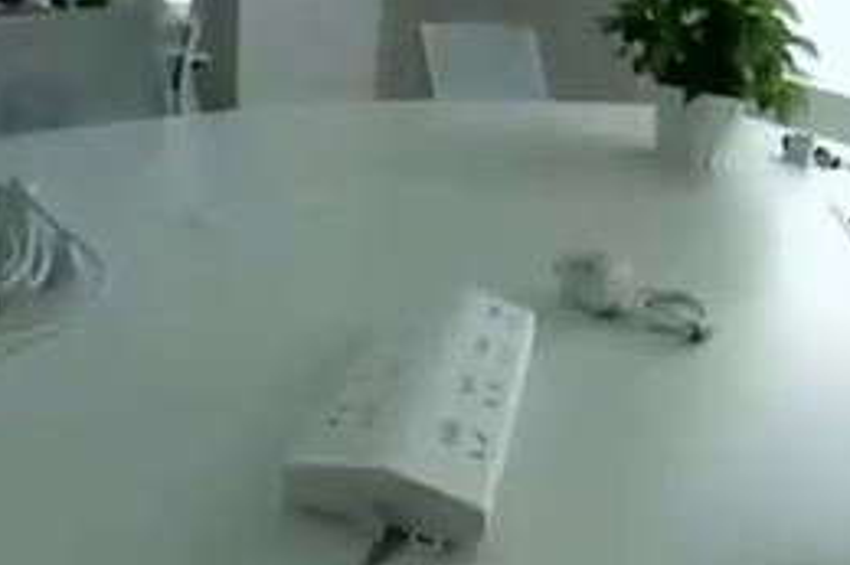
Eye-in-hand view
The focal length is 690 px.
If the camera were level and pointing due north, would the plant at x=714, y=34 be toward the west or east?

east

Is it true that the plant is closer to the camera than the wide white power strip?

no

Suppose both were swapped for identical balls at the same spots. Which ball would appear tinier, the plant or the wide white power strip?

the plant

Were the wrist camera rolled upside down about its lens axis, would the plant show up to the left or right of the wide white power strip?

left

